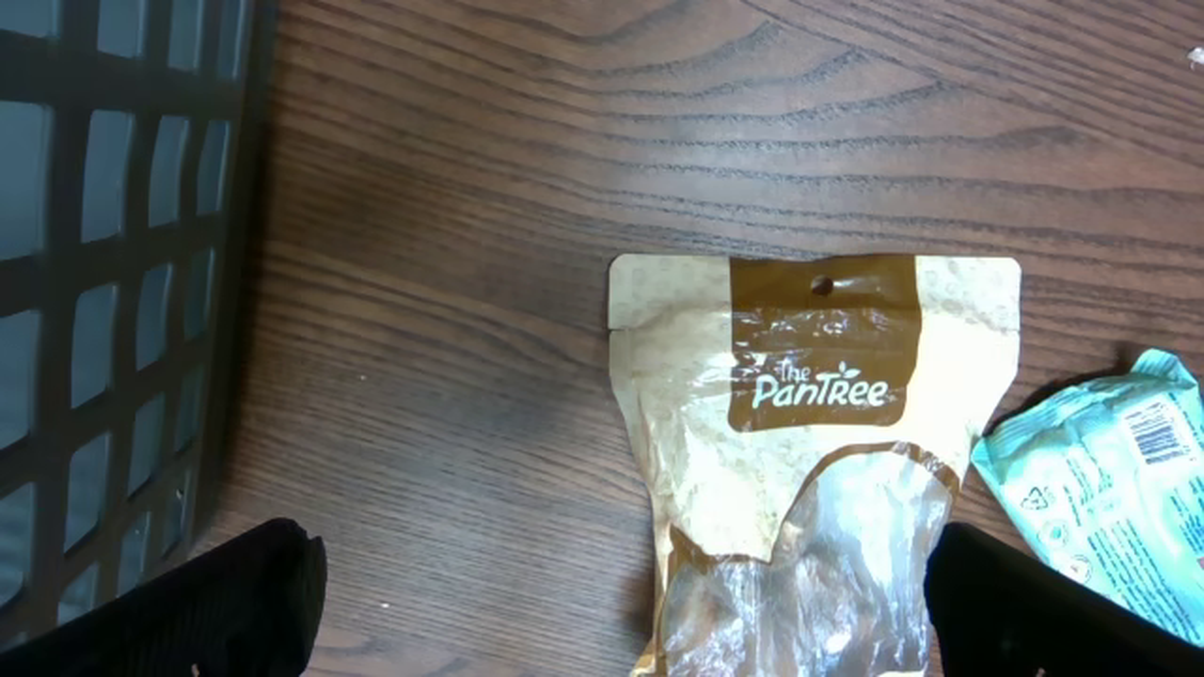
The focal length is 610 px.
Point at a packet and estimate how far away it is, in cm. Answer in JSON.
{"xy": [813, 375], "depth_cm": 21.8}
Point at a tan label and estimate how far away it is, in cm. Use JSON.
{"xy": [824, 313], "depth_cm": 21.5}
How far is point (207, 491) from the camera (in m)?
0.233
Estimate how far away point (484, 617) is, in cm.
26.7
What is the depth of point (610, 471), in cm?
24.8
